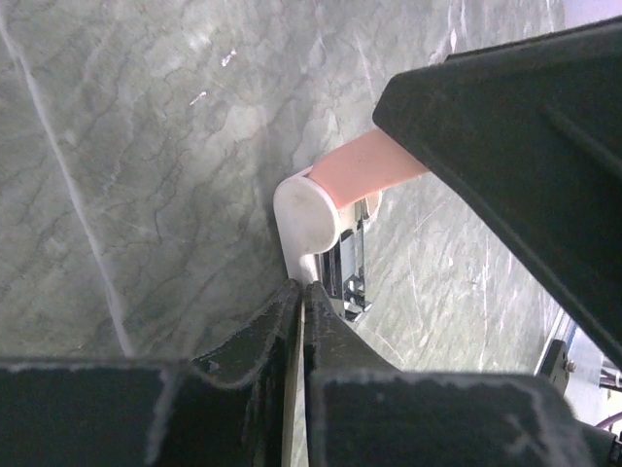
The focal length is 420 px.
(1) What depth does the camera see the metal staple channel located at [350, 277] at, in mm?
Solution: approx. 155mm
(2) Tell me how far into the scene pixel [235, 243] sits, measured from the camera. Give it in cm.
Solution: approx. 13.9cm
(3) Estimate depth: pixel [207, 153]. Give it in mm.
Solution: approx. 128mm
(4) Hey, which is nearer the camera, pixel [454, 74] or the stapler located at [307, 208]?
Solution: pixel [454, 74]
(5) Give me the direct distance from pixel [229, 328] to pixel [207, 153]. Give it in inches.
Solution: approx. 2.3in
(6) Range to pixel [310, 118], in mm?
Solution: approx. 156mm
